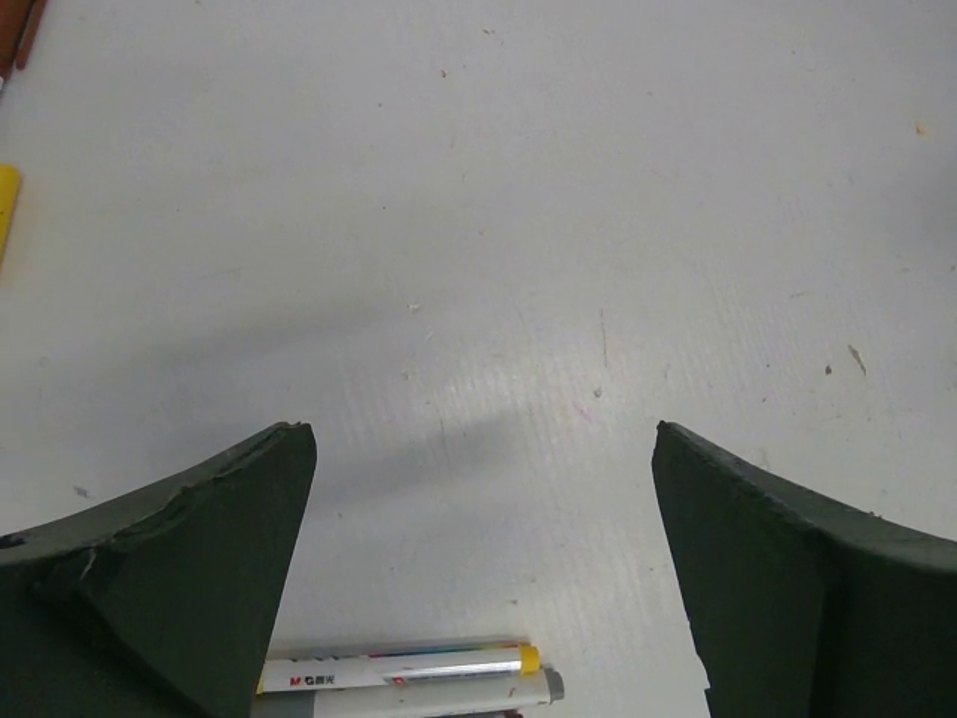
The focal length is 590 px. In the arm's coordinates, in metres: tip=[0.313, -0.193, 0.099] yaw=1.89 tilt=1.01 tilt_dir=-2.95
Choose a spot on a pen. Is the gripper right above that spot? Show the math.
Pen: pixel (383, 669)
Where the gripper would land: (439, 435)
Error right in the picture ~ -0.019 m
Error up in the picture ~ -0.083 m
Picture right, in the arm's axes = (cos(yaw), sin(yaw)) = (cos(1.89), sin(1.89)) = (-0.314, 0.949)
Picture up, in the arm's axes = (-sin(yaw), cos(yaw)) = (-0.949, -0.314)
Move = error right * picture right + error up * picture up = -0.019 * (-0.314, 0.949) + (-0.083) * (-0.949, -0.314) = (0.085, 0.008) m
Target = tip + move = (0.313, -0.193) + (0.085, 0.008) = (0.398, -0.185) m
Distance to move = sqrt(0.085**2 + 0.008**2) = 0.085 m
Lined up (within 0.02 m)? 0.085 >= 0.02, so no
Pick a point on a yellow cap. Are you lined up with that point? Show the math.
Yellow cap: pixel (530, 654)
Where the gripper would land: (439, 435)
Error right in the picture ~ 0.036 m
Error up in the picture ~ -0.081 m
Picture right, in the arm's axes = (cos(yaw), sin(yaw)) = (cos(1.89), sin(1.89)) = (-0.314, 0.949)
Picture up, in the arm's axes = (-sin(yaw), cos(yaw)) = (-0.949, -0.314)
Move = error right * picture right + error up * picture up = 0.036 * (-0.314, 0.949) + (-0.081) * (-0.949, -0.314) = (0.066, 0.060) m
Target = tip + move = (0.313, -0.193) + (0.066, 0.060) = (0.379, -0.133) m
Distance to move = sqrt(0.066**2 + 0.060**2) = 0.089 m
Lined up (within 0.02 m)? 0.089 >= 0.02, so no
